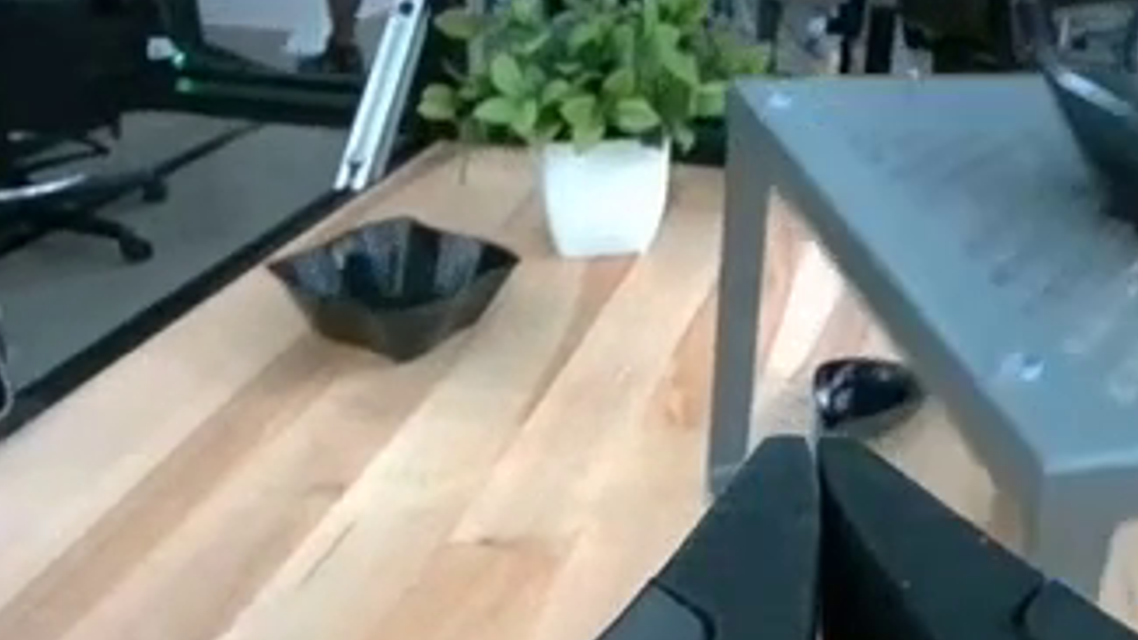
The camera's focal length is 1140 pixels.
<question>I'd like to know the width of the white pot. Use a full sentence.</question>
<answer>The breadth of the white pot is about 64 millimeters.</answer>
